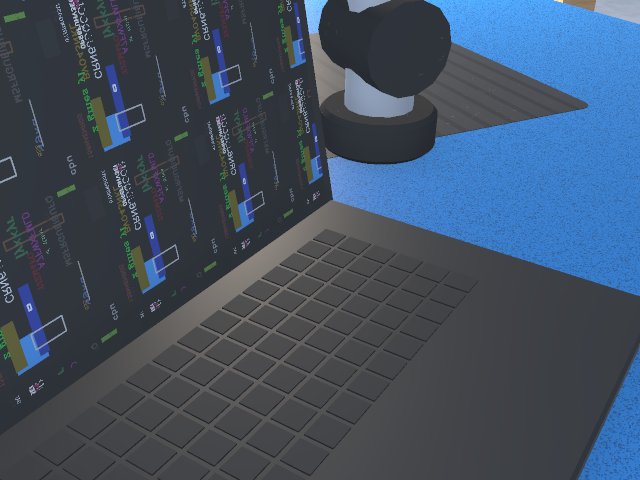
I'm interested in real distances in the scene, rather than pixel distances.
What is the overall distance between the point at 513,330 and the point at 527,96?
1.402ft

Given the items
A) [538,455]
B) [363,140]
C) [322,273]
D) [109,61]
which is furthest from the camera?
[363,140]

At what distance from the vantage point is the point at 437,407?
1.232 ft

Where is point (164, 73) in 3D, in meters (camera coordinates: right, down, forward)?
(-0.083, -0.089, 0.411)

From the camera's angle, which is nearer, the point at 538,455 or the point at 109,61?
the point at 538,455

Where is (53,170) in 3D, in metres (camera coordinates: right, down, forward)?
(-0.124, -0.032, 0.360)

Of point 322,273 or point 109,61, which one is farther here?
point 322,273

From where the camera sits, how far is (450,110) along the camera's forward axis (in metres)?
0.755

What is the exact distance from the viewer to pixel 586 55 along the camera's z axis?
92.4 cm

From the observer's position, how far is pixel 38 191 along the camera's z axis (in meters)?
0.355

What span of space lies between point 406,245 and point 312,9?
2.203 feet

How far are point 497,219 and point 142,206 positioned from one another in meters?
0.274

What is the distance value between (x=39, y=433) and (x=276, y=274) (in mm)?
170

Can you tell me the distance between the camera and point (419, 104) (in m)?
0.669

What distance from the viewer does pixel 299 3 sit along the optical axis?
0.502m

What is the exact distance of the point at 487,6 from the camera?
1.124 metres

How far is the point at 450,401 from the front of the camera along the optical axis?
379mm
